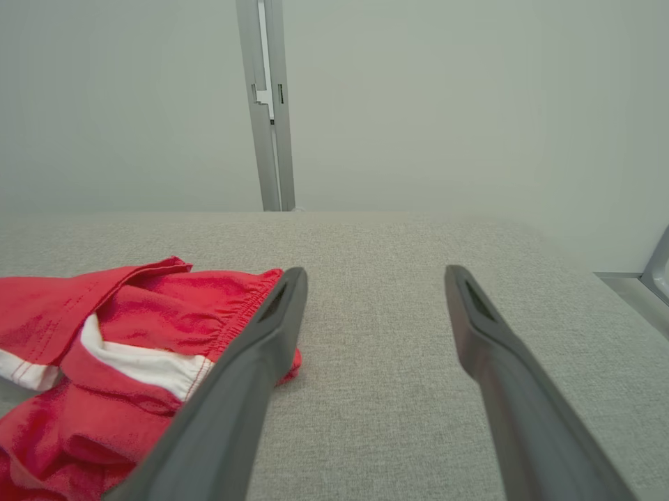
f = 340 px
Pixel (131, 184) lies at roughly 780 mm from the camera.
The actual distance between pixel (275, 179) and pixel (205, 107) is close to 196 mm.
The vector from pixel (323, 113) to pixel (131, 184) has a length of 450 mm.
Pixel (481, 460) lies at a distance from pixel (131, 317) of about 230 mm.
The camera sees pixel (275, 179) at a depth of 778 mm.
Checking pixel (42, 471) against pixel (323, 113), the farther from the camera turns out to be pixel (323, 113).
